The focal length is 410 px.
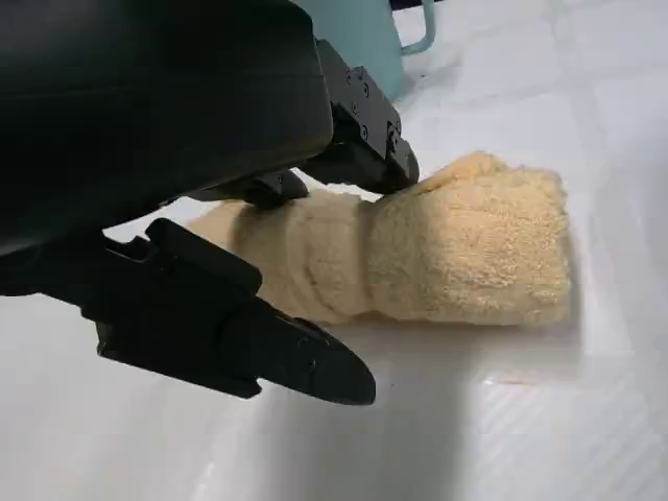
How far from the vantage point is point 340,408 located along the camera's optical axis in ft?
0.591

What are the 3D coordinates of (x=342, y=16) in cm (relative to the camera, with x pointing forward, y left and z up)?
(24.1, -0.2, 14.0)

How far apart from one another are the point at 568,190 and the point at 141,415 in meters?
0.254

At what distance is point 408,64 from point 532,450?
0.311 meters

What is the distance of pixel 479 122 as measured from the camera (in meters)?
0.263

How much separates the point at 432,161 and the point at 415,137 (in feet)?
0.105

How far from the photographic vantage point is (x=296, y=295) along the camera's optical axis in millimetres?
163

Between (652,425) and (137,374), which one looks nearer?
(652,425)

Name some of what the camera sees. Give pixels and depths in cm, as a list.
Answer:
- towel [459,252]: 14.0 cm

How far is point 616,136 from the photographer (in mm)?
211

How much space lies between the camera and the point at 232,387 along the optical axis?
0.308 ft

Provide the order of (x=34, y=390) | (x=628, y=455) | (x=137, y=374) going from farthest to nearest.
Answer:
(x=34, y=390) > (x=137, y=374) > (x=628, y=455)

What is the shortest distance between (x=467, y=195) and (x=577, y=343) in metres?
0.074

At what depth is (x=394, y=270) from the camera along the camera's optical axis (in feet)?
0.495

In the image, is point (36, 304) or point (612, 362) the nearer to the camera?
point (612, 362)

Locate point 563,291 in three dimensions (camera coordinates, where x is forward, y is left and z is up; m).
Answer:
(0.136, -0.074, -0.013)

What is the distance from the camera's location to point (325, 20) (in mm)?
234

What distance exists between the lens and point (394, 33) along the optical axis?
290 mm
